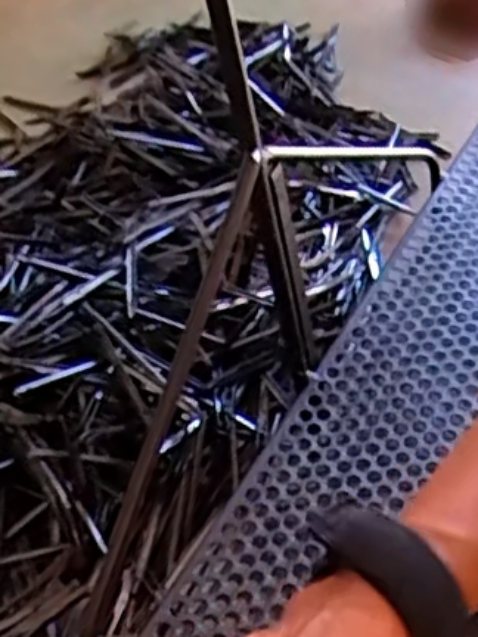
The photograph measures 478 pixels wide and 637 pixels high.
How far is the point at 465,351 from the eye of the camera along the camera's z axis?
19.70 inches

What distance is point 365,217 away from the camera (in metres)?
0.71

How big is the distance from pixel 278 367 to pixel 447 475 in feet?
0.90

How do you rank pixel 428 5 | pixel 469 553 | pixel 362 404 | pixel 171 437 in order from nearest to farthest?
pixel 469 553
pixel 362 404
pixel 171 437
pixel 428 5

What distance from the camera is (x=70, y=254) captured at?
2.000 feet

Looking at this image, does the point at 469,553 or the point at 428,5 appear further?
the point at 428,5

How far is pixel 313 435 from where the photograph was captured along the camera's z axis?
0.48 metres

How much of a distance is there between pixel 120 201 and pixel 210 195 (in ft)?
0.21

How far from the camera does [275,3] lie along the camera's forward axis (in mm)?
1027

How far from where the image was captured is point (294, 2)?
1.00m

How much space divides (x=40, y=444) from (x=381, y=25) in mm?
606

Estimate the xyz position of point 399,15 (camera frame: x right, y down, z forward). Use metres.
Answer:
(0.167, -0.313, 0.924)

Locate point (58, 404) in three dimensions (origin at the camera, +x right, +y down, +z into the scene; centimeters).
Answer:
(-10.6, 5.2, 54.3)

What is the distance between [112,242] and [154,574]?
220 mm

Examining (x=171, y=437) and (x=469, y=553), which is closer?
(x=469, y=553)

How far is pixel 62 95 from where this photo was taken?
2.969 ft

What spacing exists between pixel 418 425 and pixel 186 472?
0.14 m

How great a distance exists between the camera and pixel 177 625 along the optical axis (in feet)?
1.63

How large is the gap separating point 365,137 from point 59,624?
471 millimetres

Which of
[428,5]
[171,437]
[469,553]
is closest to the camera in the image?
[469,553]

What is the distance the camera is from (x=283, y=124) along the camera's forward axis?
0.72 meters

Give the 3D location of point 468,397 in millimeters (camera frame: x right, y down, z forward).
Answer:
(126, 43, 473)
